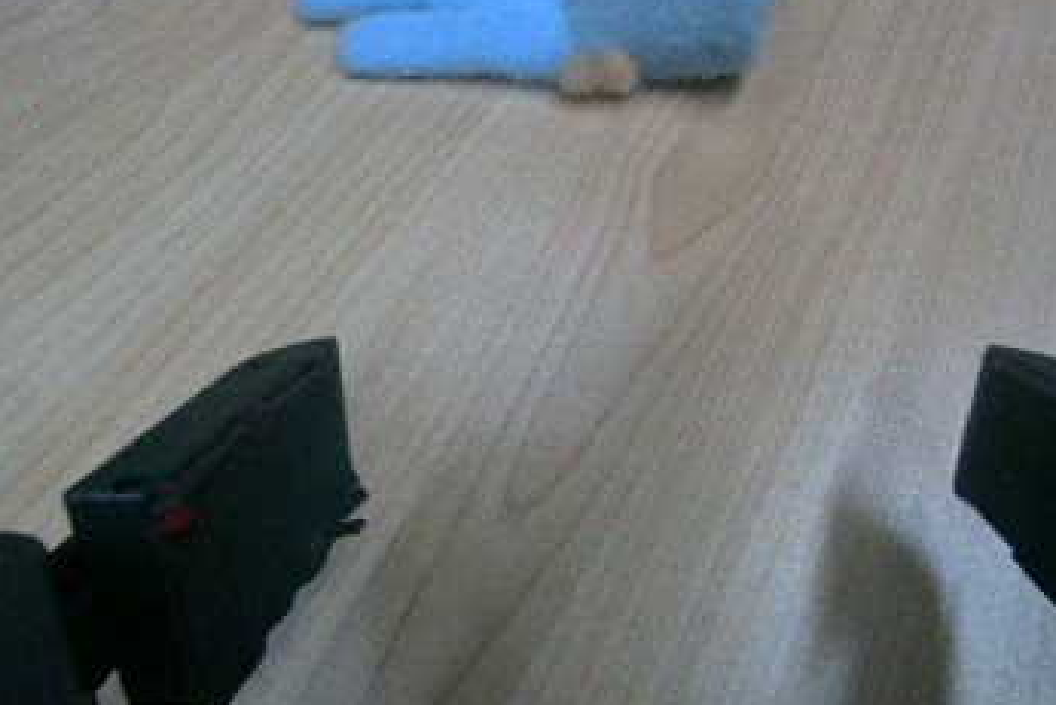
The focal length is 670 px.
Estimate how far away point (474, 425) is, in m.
0.116
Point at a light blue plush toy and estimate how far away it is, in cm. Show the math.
Pixel: (593, 35)
Edges: (340, 38), (758, 38)
Size in the image = 758 - 340 = 418 px
Actual size: about 10.3 cm
Distance = focal length * actual size / size in the image = 670 * 10.3 / 418 = 16.5 cm
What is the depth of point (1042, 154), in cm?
15.0
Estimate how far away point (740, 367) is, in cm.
12.1
